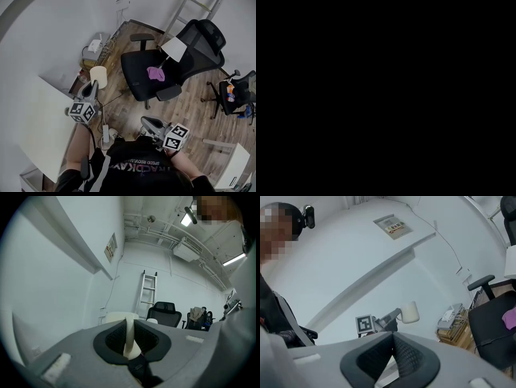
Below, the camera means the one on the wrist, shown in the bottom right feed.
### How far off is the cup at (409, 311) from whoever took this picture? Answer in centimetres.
About 34.9 cm.

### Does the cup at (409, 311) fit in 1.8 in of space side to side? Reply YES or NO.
NO.

